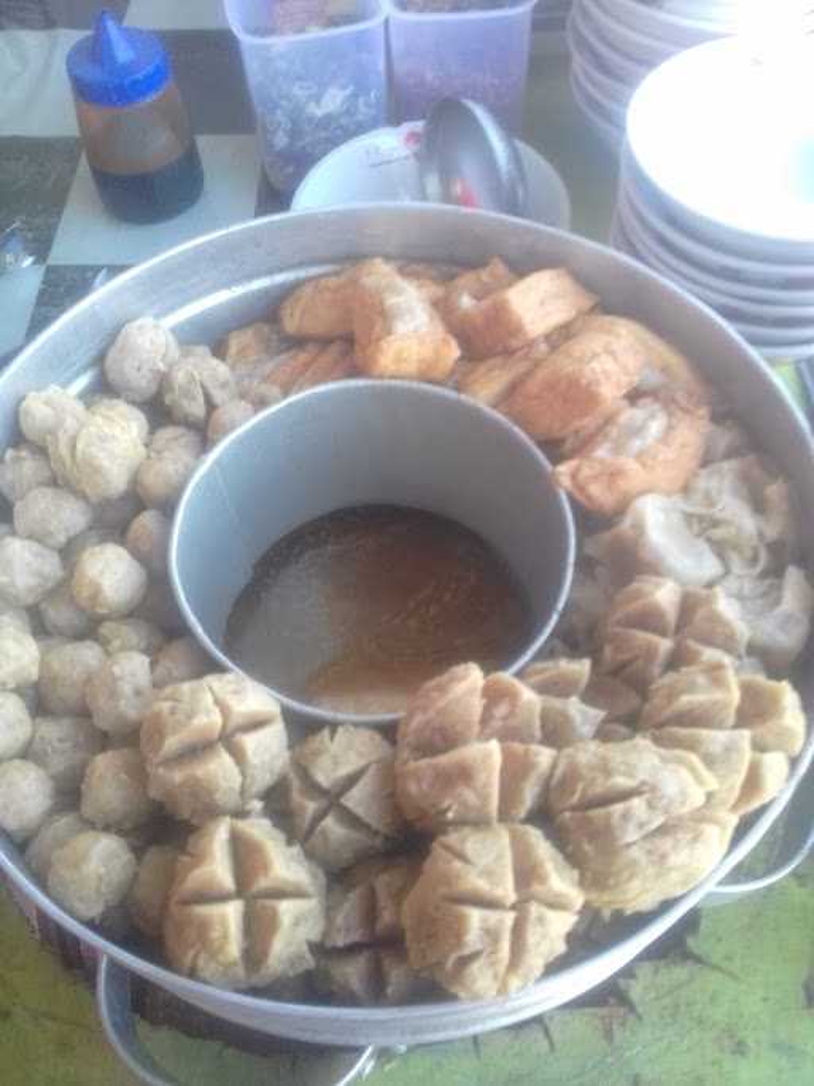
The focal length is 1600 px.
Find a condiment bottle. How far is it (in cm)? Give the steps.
Location: (134, 123)
Edge pixels: (100, 13), (162, 218)
Size in pixels = √((162 - 100)² + (218 - 13)²) = 214 px
Actual size ≈ 12.1 cm
Depth = focal length × actual size / size in pixels = 1600 × 12.1 / 214 = 90.5 cm
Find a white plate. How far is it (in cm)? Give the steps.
Location: (403, 178)
Edge pixels: (310, 169), (565, 188)
Size in pixels = √((565 - 310)² + (188 - 169)²) = 256 px
Actual size ≈ 14.8 cm
Depth = focal length × actual size / size in pixels = 1600 × 14.8 / 256 = 92.5 cm
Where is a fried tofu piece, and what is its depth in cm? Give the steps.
Location: (638, 455)
Edge pixels: (569, 493), (706, 414)
Size in pixels = √((706 - 569)² + (493 - 414)²) = 158 px
Actual size ≈ 7.2 cm
Depth = focal length × actual size / size in pixels = 1600 × 7.2 / 158 = 72.9 cm
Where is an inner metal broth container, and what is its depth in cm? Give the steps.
Location: (369, 473)
Edge pixels: (175, 514), (554, 482)
Size in pixels = √((554 - 175)² + (514 - 482)²) = 380 px
Actual size ≈ 18.6 cm
Depth = focal length × actual size / size in pixels = 1600 × 18.6 / 380 = 78.3 cm
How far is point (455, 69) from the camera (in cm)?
93.9
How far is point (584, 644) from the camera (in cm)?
71.0
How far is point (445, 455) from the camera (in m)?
0.80
